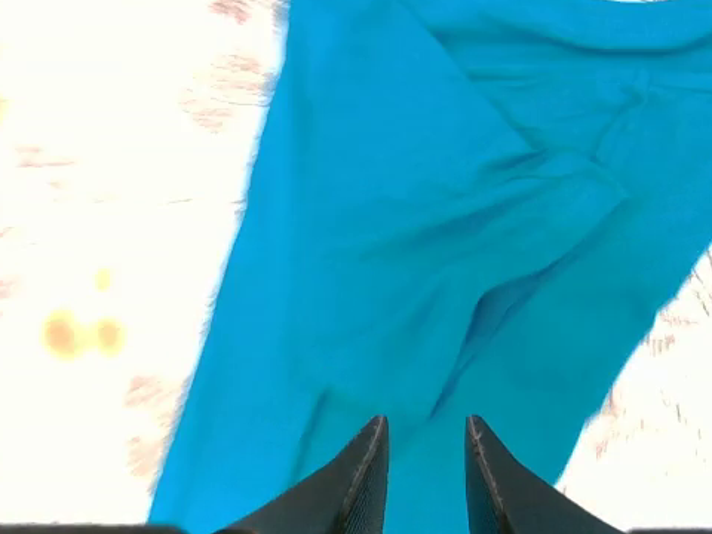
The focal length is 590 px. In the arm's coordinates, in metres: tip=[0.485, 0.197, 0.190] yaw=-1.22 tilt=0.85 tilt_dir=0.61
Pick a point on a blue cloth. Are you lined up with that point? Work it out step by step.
Blue cloth: pixel (497, 174)
Spot straight below the gripper: (515, 371)
Offset right in the picture ≈ -0.009 m
Offset up in the picture ≈ 0.101 m
Picture right, in the arm's axes = (cos(yaw), sin(yaw)) = (cos(-1.22), sin(-1.22)) = (0.344, -0.939)
Picture up, in the arm's axes = (-sin(yaw), cos(yaw)) = (0.939, 0.344)
Move = offset right × picture right + offset up × picture up = -0.009 × (0.344, -0.939) + 0.101 × (0.939, 0.344) = (0.092, 0.043) m
Goal = tip + move = (0.485, 0.197) + (0.092, 0.043) = (0.577, 0.240) m
Distance to move = √(0.092² + 0.043²) = 0.102 m
Lined up (within 0.02 m)? 0.102 ≥ 0.02, so no
